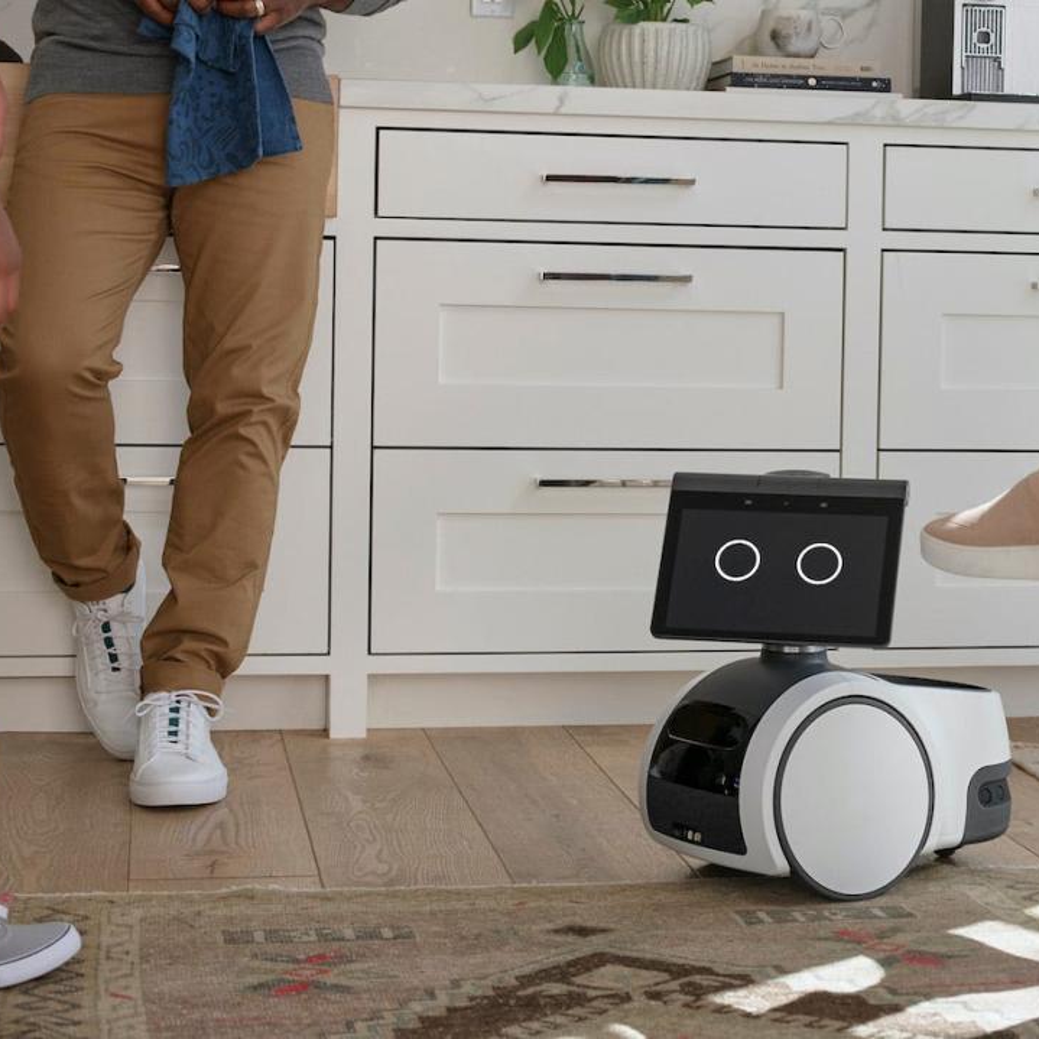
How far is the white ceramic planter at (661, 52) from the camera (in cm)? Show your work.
Edges: (596, 55), (711, 55)
Physical size ≈ 19.3 cm
Size in the image = 711 − 596 = 115 px
Focal length ≈ 1770 px
Distance = focal length × physical size / size in the image = 1770 × 19.3 / 115 = 297.1 cm
